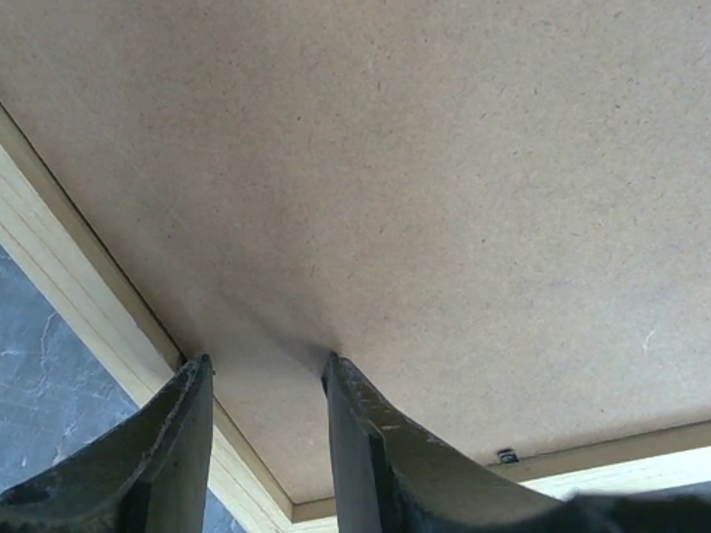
**Which has the lower depth value, the surface at (663, 468) or the surface at (403, 245)? Answer in a sentence.**
The surface at (663, 468) and the surface at (403, 245) differ in depth, and the closer of them is the surface at (403, 245).

**depth from camera for the surface at (352, 409)
Answer in a sentence.**
The surface at (352, 409) appears at a camera distance of 10.8cm.

**Depth to the surface at (339, 48), please. Answer in a sentence.**
From the viewpoint of this photo, the surface at (339, 48) is 10.9cm away.

**I want to know how far the surface at (149, 510) is from the camera. Answer in a sentence.**
From where the picture was taken, the surface at (149, 510) is about 6.8cm away.

